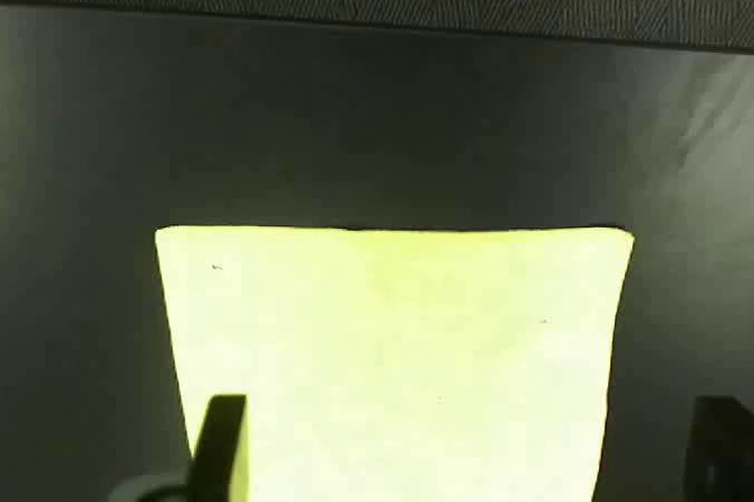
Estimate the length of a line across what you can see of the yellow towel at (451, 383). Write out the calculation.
Actual span: about 36.0 cm
Edge pixels: (179, 383), (606, 384)
Span in the image = sqrt((606 - 179)^2 + (384 - 383)^2) = 427 px
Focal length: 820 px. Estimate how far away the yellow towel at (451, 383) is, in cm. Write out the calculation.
Distance = focal length * actual span / span in the image = 820 * 36.0 / 427 = 69.1 cm
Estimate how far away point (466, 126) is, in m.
0.58
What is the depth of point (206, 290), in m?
0.66
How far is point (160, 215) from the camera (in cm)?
62.9
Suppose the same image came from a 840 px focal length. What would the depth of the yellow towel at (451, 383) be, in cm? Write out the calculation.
Distance = focal length * actual span / span in the image = 840 * 36.0 / 427 = 70.8 cm
